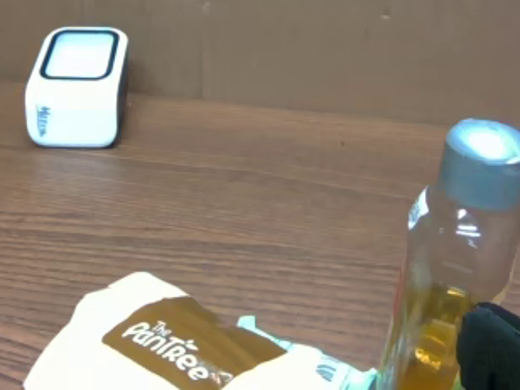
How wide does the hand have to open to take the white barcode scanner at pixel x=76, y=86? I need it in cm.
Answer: The white barcode scanner at pixel x=76, y=86: about 9.4 centimeters.
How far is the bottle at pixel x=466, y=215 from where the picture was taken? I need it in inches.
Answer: The bottle at pixel x=466, y=215 sits about 8.2 inches away.
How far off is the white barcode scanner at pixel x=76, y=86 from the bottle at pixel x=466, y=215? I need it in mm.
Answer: About 390 millimeters.
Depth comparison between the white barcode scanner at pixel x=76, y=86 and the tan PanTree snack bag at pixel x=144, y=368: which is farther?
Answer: That would be the white barcode scanner.
